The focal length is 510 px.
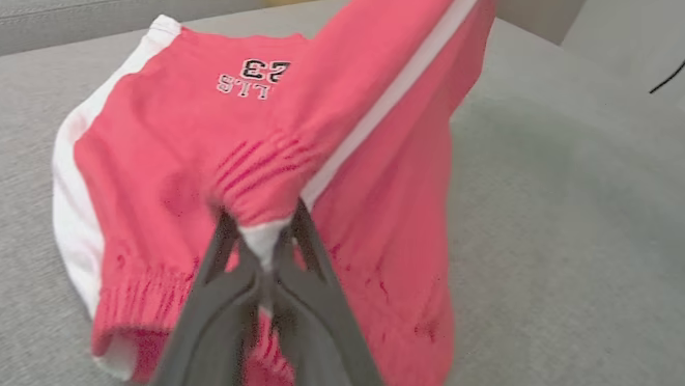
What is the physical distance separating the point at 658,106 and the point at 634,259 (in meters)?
0.295

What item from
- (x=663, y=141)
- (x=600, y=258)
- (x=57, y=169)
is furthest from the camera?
(x=663, y=141)

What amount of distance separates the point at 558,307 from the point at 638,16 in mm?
915

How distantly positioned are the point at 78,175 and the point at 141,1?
0.380 m

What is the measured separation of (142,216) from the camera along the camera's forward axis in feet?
0.614

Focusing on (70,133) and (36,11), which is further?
(36,11)

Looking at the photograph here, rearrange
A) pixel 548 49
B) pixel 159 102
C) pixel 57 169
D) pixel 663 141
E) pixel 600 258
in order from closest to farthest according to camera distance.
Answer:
pixel 57 169 < pixel 159 102 < pixel 600 258 < pixel 663 141 < pixel 548 49

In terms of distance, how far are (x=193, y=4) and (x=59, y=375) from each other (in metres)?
0.498

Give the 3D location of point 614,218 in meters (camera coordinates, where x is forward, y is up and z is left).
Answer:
(0.342, -0.015, -0.168)

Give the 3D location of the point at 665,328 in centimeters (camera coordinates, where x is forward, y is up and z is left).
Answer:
(28.5, -6.9, -16.5)

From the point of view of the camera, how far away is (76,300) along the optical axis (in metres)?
0.180

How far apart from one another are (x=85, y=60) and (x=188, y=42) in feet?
0.237

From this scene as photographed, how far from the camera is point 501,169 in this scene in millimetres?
338

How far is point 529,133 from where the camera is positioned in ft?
1.283

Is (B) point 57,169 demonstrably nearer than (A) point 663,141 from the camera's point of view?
Yes

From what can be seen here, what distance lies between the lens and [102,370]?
165mm

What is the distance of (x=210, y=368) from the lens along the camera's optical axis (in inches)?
2.62

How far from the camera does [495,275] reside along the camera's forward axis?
0.866 feet

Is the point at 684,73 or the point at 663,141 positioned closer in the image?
the point at 663,141

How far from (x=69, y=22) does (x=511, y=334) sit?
463mm

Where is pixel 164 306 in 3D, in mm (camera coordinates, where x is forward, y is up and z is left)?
(151, -35, 55)

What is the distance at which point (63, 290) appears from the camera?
7.14 inches

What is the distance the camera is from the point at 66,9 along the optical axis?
1.484 feet
